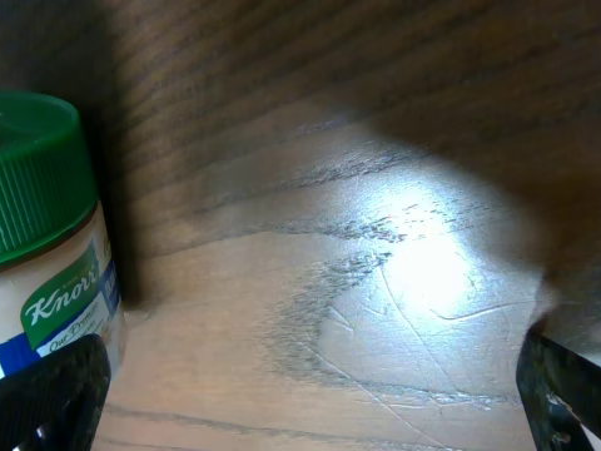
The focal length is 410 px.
From where the picture was taken, the spot at pixel <200, 135> is about 0.103 metres away.
The vector from the spot at pixel <125, 366> to the spot at pixel <64, 383> has a length of 0.099 metres.
The camera sees the spot at pixel <64, 383> at a depth of 0.079 metres.
Given the spot at pixel <125, 366> and the spot at pixel <321, 258>, the farther one from the lens is the spot at pixel <125, 366>.
Along the camera's viewing axis, the spot at pixel <69, 147> is 0.092 metres out.
In this image, the depth of the spot at pixel <515, 95> is roughly 0.072 metres.
Measured from the camera, the spot at pixel <135, 212> is 0.126 metres away.
A string stretched from the spot at pixel <135, 212> to the spot at pixel <69, 147> would measure 0.037 metres.
